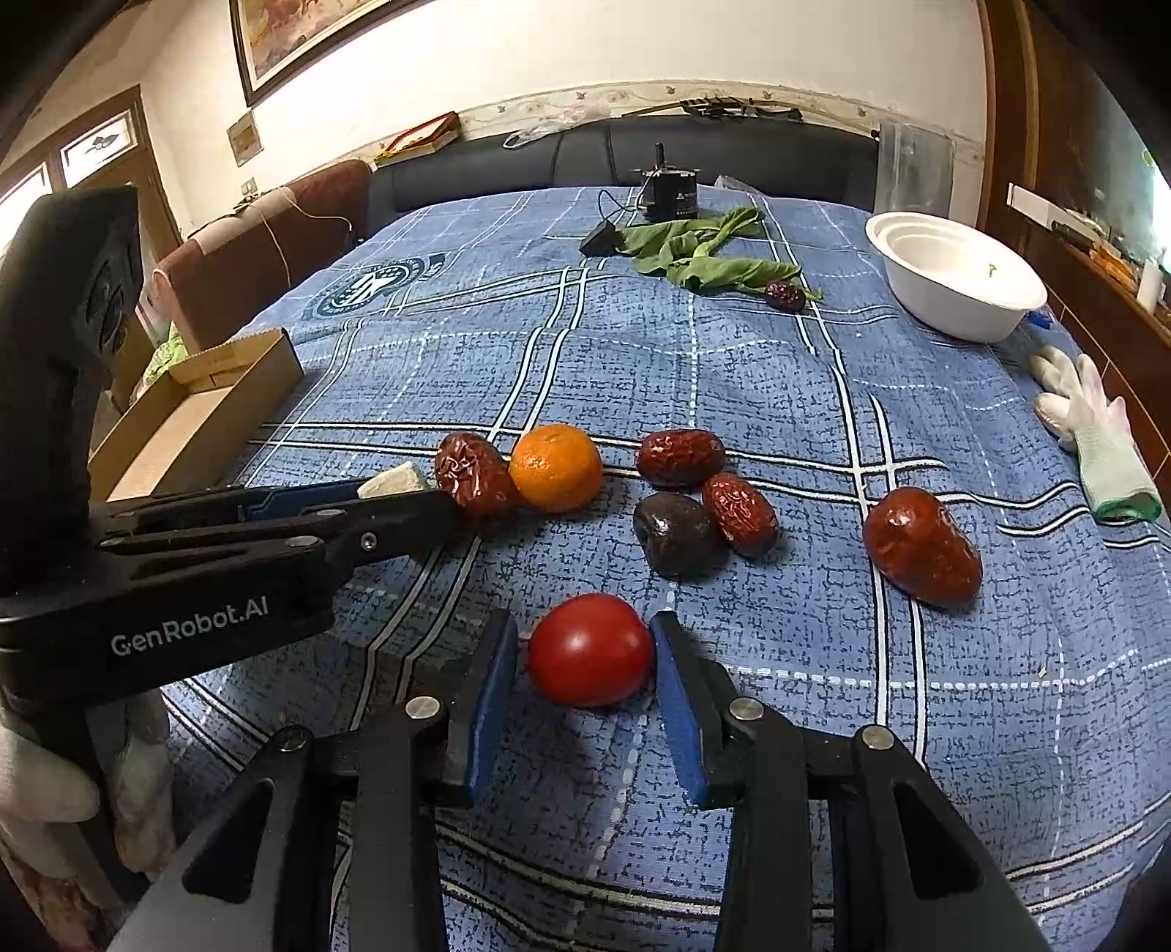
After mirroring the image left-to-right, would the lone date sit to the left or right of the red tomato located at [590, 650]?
left
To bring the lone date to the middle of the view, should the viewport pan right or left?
right
